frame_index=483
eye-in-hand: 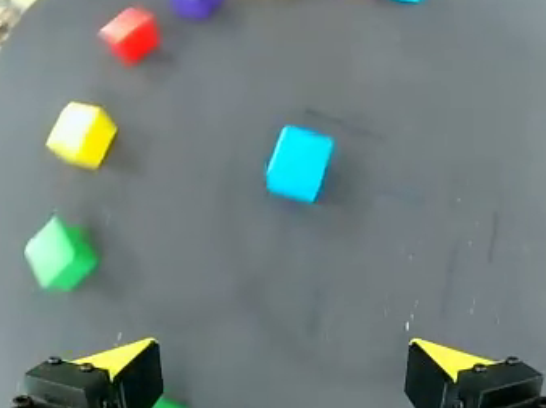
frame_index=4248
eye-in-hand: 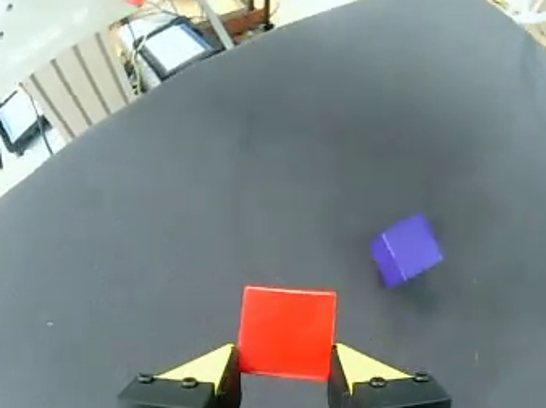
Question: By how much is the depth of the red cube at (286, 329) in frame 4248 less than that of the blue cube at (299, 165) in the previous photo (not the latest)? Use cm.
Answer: 7.1

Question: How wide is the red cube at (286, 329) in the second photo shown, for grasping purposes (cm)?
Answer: 3.3

